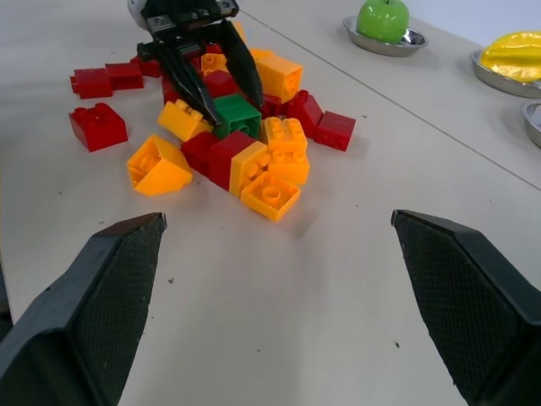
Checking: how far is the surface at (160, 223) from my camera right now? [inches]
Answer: Maybe 3.9 in.
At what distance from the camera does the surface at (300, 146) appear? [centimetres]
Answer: Around 25.2 cm.
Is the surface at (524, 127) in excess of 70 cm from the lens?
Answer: no
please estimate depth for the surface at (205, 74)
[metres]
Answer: Approximately 0.326 m.
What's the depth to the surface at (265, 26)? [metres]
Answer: Roughly 0.516 m from the viewpoint.
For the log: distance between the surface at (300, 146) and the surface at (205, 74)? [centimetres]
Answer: About 13.9 cm apart.
